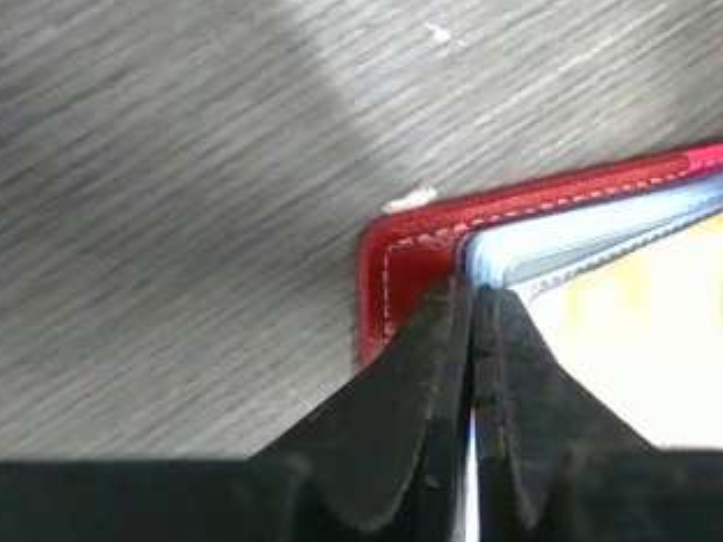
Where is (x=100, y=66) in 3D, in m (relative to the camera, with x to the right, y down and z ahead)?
(-0.030, -0.024, 0.119)

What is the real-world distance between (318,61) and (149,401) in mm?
52

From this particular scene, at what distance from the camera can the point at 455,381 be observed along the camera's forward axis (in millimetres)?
105

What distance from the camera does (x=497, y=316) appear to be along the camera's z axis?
12.7 cm

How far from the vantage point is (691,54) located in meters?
0.154

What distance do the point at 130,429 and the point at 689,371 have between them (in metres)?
0.098

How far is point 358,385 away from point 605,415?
0.085 feet

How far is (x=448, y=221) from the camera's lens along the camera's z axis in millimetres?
147

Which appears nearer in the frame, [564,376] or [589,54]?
[564,376]

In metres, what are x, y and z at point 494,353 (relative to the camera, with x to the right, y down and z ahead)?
(0.015, 0.009, 0.113)

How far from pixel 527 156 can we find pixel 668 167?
0.028 metres

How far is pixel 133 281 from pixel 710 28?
9.6 centimetres

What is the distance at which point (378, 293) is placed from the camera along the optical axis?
14.8 centimetres

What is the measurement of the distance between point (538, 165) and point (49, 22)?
0.073 meters

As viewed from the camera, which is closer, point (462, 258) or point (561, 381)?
point (561, 381)

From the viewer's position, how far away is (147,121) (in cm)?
12.4

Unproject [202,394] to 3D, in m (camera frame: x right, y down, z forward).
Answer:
(-0.021, 0.017, 0.146)

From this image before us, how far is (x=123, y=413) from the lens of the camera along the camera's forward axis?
142mm

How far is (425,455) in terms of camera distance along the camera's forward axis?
0.086 metres

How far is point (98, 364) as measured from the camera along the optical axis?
0.137 metres
